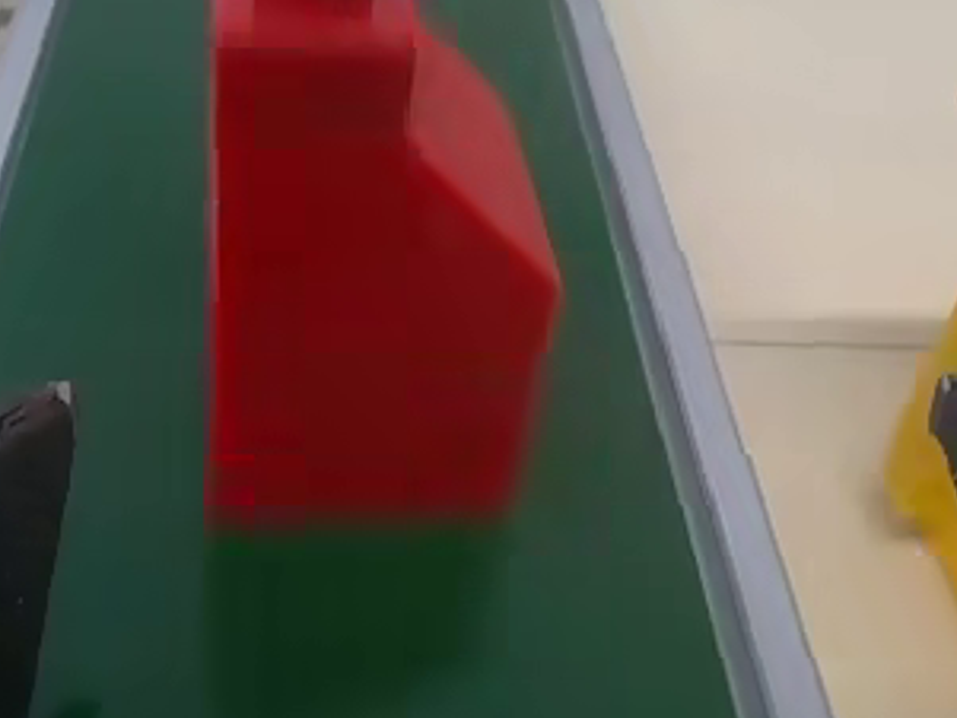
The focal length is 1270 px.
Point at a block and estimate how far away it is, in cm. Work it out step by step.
Pixel: (348, 255)
Endpoints: (210, 172), (528, 174)
Apparent size = √((528 - 210)² + (174 - 172)²) = 318 px
Physical size ≈ 2.8 cm
Depth = focal length × physical size / apparent size = 1270 × 2.8 / 318 = 11.2 cm
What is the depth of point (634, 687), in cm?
11.8
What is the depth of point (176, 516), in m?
0.128
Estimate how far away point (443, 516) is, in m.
0.130
